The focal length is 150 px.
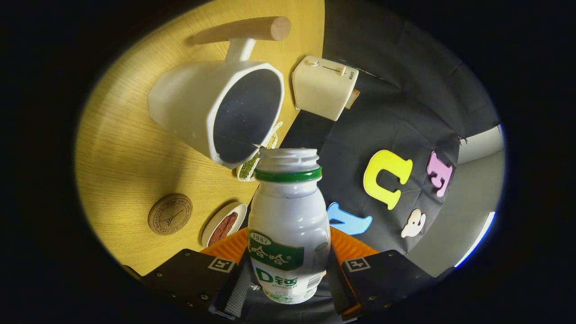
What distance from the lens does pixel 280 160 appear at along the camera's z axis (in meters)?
0.07

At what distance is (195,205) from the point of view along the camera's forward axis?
25.1cm

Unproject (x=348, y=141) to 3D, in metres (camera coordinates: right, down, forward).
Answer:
(0.281, -0.147, 0.665)

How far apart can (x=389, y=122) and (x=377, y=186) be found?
16.51 inches

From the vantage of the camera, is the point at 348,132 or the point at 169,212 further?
the point at 348,132

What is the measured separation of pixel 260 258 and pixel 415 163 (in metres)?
0.94

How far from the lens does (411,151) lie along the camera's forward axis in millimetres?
640

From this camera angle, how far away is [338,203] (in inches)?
26.00

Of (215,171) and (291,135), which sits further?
(291,135)

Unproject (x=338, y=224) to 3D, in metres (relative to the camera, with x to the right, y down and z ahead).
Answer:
(0.234, 0.320, 0.656)

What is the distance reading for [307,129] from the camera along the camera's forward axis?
67.9 cm

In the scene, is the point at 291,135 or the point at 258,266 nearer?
the point at 258,266

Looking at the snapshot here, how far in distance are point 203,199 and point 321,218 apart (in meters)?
0.29

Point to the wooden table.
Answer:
(121, 148)

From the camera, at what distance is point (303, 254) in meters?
0.07

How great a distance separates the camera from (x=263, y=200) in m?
0.08

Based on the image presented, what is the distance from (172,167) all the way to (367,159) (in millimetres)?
738

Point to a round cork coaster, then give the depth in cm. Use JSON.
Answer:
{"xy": [170, 214], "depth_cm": 16.5}

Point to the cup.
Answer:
(220,112)

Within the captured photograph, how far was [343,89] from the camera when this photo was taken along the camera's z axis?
0.978ft

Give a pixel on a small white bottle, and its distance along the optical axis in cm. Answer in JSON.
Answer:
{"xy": [289, 225], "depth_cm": 7.1}
